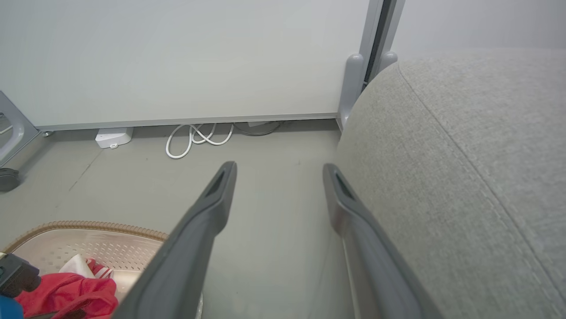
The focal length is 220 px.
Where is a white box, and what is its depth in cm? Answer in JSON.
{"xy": [114, 136], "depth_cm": 64.8}
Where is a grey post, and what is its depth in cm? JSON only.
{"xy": [353, 84], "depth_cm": 55.0}
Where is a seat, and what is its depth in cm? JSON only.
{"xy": [464, 177], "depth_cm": 13.4}
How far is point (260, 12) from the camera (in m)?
0.434
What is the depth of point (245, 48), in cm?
48.4
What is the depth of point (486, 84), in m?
0.172
